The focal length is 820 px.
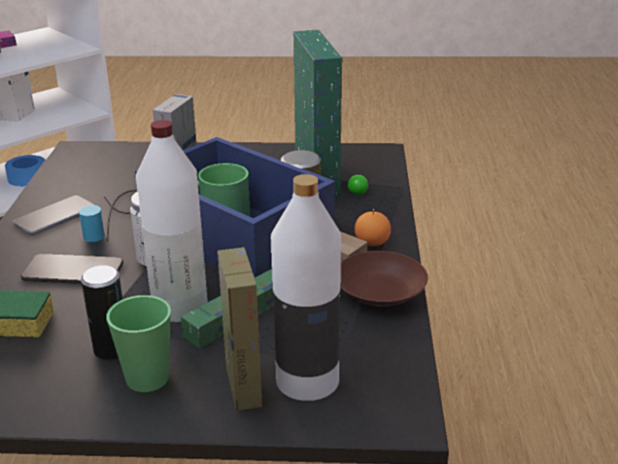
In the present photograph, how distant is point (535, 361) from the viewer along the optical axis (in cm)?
226.0

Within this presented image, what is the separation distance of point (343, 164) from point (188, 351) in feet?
2.259

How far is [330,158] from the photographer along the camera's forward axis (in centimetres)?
159.7

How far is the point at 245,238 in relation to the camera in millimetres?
1327

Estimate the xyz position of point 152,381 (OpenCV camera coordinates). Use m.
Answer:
(-0.215, 0.205, 1.125)

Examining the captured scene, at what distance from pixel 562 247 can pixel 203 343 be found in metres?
1.865

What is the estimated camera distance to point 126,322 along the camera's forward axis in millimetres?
1142

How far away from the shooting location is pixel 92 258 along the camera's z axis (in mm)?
1425

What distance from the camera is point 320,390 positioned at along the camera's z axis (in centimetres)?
111.2

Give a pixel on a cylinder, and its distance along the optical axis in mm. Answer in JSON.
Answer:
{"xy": [91, 223], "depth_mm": 1471}

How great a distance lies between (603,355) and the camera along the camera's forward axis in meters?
2.281

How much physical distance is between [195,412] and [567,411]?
129.2cm

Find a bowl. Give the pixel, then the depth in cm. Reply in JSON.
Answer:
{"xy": [382, 277], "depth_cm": 137.3}

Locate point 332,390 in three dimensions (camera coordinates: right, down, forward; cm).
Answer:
(3.3, 21.7, 112.9)

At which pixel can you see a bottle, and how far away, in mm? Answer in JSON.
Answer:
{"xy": [306, 295], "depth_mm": 1030}

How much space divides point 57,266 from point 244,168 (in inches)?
14.86

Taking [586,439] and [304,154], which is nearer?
[304,154]

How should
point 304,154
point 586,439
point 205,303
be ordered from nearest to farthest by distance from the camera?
point 205,303 < point 304,154 < point 586,439

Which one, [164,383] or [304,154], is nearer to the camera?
[164,383]

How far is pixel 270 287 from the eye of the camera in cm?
128.7
